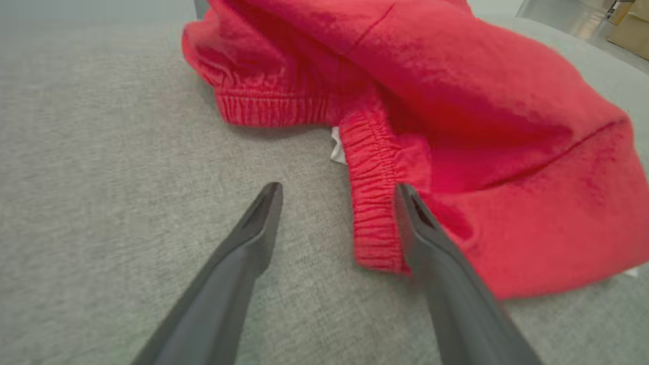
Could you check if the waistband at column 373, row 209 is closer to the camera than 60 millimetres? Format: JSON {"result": false}
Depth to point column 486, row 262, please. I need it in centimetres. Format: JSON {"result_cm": 10.3}
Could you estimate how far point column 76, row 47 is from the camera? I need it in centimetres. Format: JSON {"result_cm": 18.0}
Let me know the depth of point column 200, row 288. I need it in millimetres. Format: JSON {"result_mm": 63}
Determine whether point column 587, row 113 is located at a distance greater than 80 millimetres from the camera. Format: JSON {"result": true}
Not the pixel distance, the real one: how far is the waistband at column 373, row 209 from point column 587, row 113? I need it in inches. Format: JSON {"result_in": 3.9}
